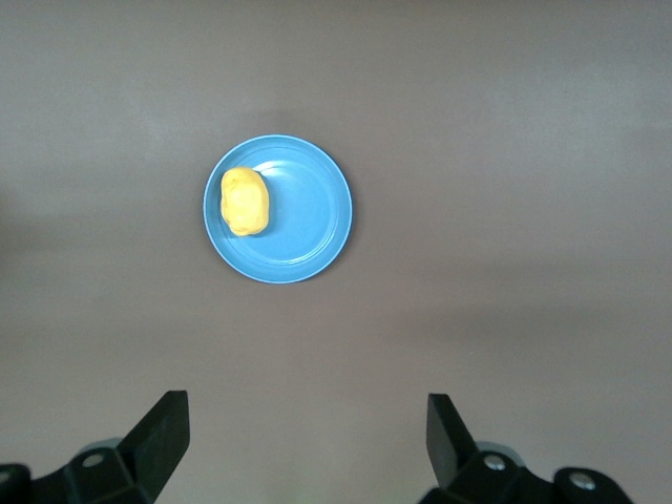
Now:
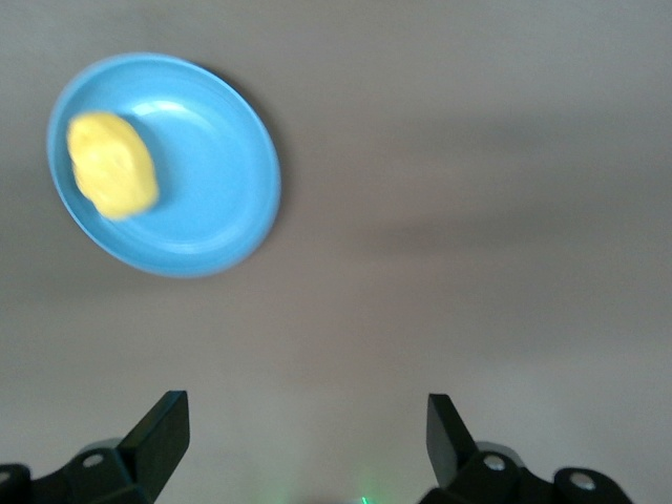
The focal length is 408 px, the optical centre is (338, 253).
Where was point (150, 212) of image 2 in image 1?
[259, 236]
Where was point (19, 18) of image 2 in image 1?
[206, 112]
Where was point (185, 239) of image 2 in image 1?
[279, 258]
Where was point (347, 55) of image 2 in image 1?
[402, 144]
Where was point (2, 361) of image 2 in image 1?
[122, 346]
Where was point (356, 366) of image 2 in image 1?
[392, 377]
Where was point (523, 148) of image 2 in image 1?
[520, 211]
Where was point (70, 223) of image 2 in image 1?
[201, 241]
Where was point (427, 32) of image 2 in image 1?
[455, 133]
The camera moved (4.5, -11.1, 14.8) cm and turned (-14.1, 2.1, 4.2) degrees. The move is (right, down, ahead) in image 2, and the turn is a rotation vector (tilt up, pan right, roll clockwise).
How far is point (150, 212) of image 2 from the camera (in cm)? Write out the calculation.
Same point in image 1: (259, 236)
Lens distortion: small
Without the rotation = (259, 236) rotated by (14.1, -2.1, -4.2) degrees = (235, 139)
Parallax in x = 235 − 150 = 85 px
Pixels from centre = 235 − 338 = -103 px
Depth = (focal length × move right − pixels from centre × move ahead) ÷ parallax = (408 × 4.5 − (-103) × 14.8) ÷ 85 = (1836 − (-1524.4)) ÷ 85 = 3360.4 ÷ 85 = 39.5 cm
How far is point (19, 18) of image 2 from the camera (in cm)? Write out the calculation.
Same point in image 1: (206, 112)
Lens distortion: small
Without the rotation = (206, 112) rotated by (14.1, -2.1, -4.2) degrees = (156, -4)
Parallax in x = 156 − 19 = 137 px
Pixels from centre = 156 − 338 = -182 px
Depth = (focal length × move right − pixels from centre × move ahead) ÷ parallax = (408 × 4.5 − (-182) × 14.8) ÷ 137 = (1836 − (-2693.6)) ÷ 137 = 4529.6 ÷ 137 = 33.1 cm
